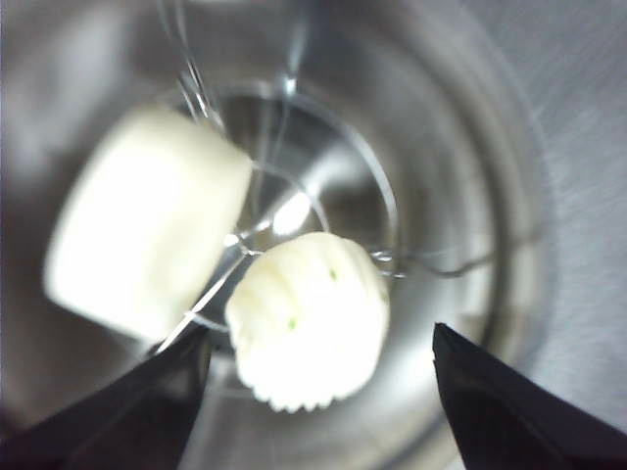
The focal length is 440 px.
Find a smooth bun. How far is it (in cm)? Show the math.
Location: (147, 219)
Endpoints: (98, 321), (194, 123)
Span in the image = √((194 - 98)² + (321 - 123)²) = 220 px
Actual span ≈ 6.0 cm
Depth = focal length · actual span / span in the image = 440 · 6.0 / 220 = 12.0 cm
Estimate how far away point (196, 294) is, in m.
0.124
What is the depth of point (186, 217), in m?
0.116
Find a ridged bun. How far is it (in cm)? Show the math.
Location: (308, 318)
Endpoints: (292, 240), (328, 404)
Span in the image = √((328 - 292)² + (404 - 240)²) = 168 px
Actual span ≈ 5.1 cm
Depth = focal length · actual span / span in the image = 440 · 5.1 / 168 = 13.4 cm
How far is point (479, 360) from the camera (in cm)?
9.8
